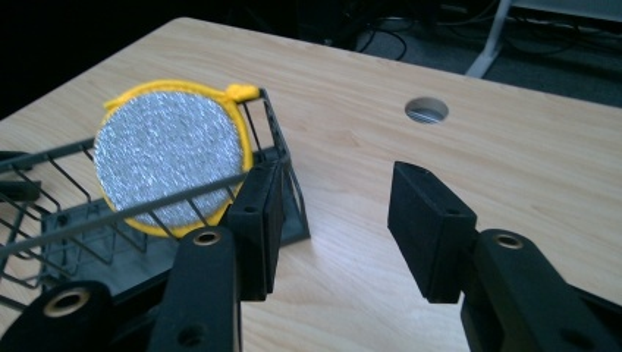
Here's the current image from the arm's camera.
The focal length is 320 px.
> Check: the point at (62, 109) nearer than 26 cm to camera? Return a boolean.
False
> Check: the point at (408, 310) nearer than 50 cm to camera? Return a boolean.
True
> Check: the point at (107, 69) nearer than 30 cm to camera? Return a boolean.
False
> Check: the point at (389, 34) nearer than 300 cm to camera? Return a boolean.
True
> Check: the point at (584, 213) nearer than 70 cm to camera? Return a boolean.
True
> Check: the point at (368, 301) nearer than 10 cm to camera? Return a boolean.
False
